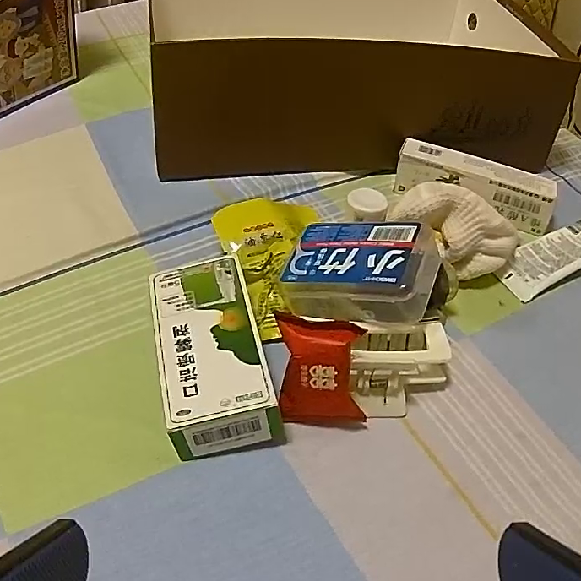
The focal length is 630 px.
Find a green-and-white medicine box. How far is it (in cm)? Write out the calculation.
Position in the image: (217, 359)
Edge pixels: (158, 367), (262, 344)
Span in pixels = √((262 − 158)² + (367 − 344)²) = 107 px
Real span ≈ 5.5 cm
Depth = focal length × real span ÷ span in pixels = 630 × 5.5 ÷ 107 = 32.4 cm
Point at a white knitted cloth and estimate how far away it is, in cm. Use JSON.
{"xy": [466, 224], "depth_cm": 39.0}
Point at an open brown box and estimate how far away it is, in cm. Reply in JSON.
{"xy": [352, 91], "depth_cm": 42.7}
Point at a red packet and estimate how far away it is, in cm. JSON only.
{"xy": [317, 379], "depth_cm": 31.6}
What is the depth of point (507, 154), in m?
0.501
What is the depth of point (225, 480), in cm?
31.7
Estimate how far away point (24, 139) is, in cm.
48.9
